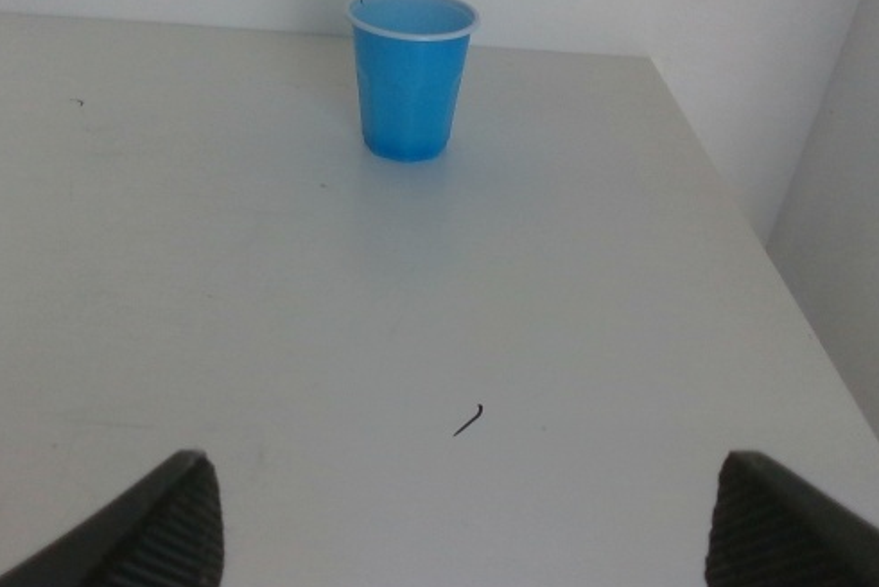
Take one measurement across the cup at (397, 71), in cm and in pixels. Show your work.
Actual size ≈ 5.8 cm
Opposite edges: (356, 61), (458, 88)
Apparent size = √((458 - 356)² + (88 - 61)²) = 106 px
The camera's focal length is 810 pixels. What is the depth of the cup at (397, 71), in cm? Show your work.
Depth = focal length · actual size / apparent size = 810 · 5.8 / 106 = 44.3 cm
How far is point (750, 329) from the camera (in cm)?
37.6
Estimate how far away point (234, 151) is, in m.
0.459
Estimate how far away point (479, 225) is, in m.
0.425
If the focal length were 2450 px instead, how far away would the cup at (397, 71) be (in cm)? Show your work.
Depth = focal length · actual size / apparent size = 2450 · 5.8 / 106 = 134.1 cm
